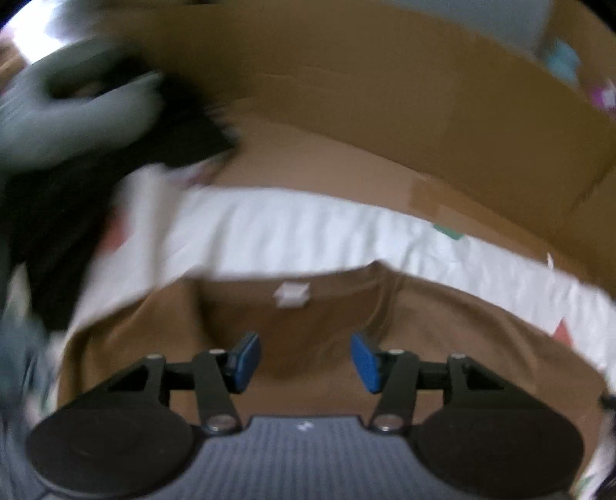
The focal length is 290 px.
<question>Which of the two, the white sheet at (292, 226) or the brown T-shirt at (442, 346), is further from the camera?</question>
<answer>The white sheet, by depth.</answer>
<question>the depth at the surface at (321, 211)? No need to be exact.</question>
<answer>That's 31 cm.</answer>
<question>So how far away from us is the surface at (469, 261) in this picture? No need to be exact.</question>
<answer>I'd say 28 cm.</answer>
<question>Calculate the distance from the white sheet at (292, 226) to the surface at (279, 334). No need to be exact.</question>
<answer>Best guess: 12 cm.</answer>
